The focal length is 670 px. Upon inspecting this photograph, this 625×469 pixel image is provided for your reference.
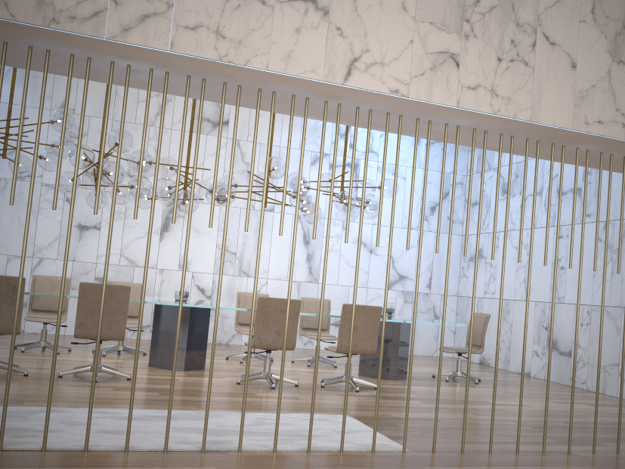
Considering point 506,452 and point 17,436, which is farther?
point 506,452

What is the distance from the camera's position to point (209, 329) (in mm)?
12100

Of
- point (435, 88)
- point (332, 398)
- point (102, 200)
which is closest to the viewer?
point (435, 88)

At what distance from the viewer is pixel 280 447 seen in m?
4.61

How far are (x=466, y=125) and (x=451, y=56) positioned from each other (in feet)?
2.17

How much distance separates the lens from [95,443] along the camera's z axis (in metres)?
4.28

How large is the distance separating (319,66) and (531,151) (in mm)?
2379

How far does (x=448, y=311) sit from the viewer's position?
13.5 m

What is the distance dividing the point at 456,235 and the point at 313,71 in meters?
9.74

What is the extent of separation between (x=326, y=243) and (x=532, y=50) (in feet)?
6.96

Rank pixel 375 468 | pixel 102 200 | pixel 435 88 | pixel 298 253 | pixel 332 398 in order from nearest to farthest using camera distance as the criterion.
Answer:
pixel 375 468 < pixel 435 88 < pixel 332 398 < pixel 102 200 < pixel 298 253

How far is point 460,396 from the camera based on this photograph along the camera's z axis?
791 cm

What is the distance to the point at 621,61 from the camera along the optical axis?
520 cm

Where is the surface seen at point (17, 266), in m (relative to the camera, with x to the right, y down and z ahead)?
(-4.85, 0.53, 11.25)

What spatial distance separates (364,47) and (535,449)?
3384 mm

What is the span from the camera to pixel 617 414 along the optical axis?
24.7 ft

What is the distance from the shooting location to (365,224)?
515 inches

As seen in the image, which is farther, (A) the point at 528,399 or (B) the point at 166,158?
(B) the point at 166,158

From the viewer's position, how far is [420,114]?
16.5ft

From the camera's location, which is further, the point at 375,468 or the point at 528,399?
the point at 528,399

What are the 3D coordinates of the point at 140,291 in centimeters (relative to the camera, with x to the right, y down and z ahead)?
(-246, 81, 969)

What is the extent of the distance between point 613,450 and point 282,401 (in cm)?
302

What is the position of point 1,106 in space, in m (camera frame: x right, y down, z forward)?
(-5.13, -2.12, 11.31)
